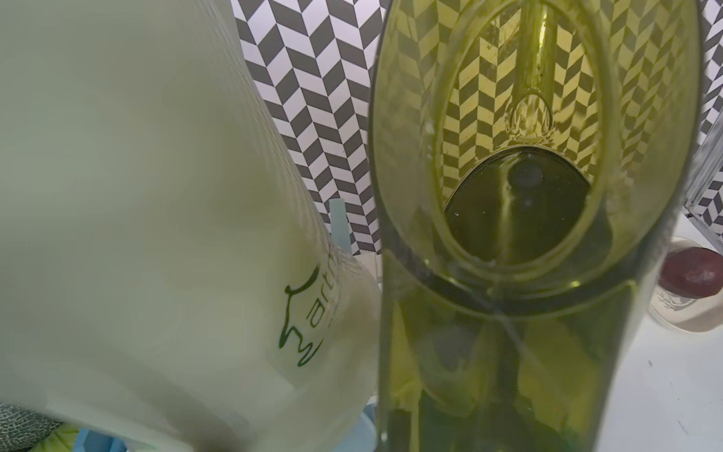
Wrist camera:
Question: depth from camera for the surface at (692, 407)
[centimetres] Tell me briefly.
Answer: Depth: 37.5cm.

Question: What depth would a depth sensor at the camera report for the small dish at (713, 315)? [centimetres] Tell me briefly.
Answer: I'd say 42.6cm.

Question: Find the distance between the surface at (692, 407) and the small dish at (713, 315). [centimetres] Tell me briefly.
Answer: Roughly 14.4cm.

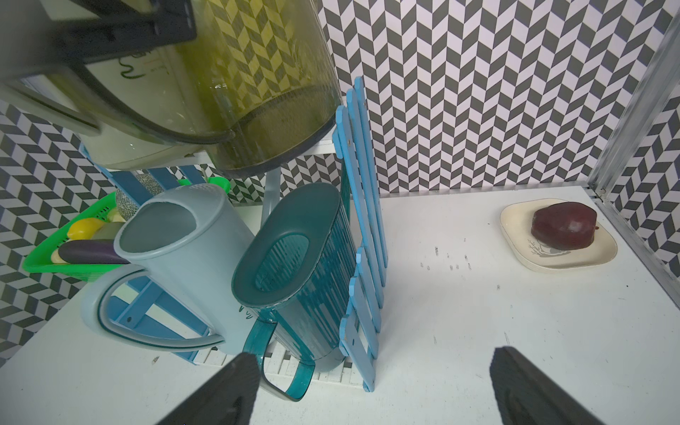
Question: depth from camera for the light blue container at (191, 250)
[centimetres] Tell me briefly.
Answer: Depth: 22.4cm.

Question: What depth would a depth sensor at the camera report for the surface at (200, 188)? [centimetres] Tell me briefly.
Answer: I'd say 26.3cm.

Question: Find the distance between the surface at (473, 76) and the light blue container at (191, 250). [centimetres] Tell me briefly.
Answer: Roughly 49.7cm.

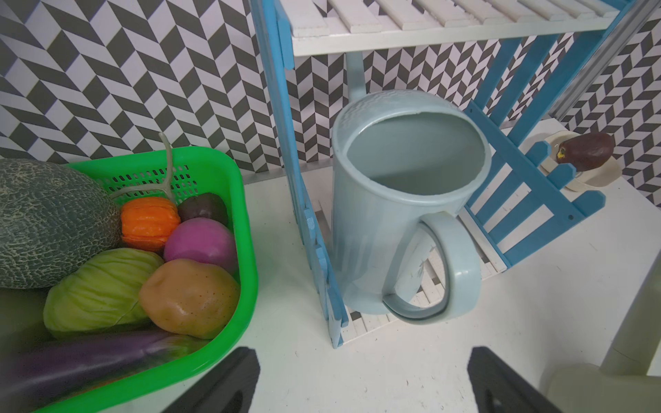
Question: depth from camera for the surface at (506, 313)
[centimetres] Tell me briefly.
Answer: Depth: 34.1cm.

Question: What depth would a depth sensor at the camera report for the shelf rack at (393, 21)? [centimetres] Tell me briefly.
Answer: I'd say 12.8cm.

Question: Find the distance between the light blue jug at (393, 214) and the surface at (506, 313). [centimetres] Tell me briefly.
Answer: Roughly 32.3cm.

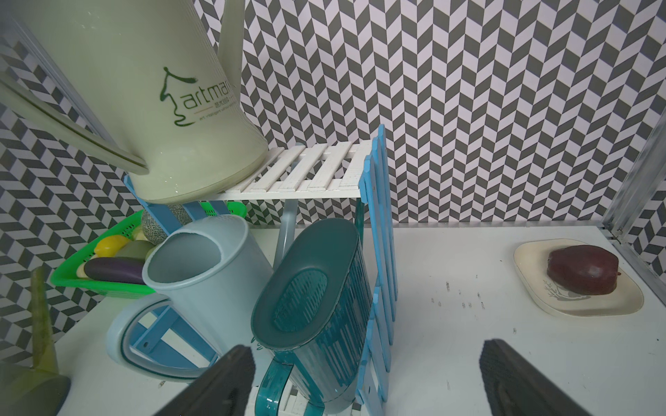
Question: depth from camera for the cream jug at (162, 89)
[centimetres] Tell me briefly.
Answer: Depth: 16.3cm.

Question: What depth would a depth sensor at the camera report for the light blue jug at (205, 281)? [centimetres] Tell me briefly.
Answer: I'd say 21.9cm.

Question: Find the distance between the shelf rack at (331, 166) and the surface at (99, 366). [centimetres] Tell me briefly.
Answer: Roughly 55.4cm.

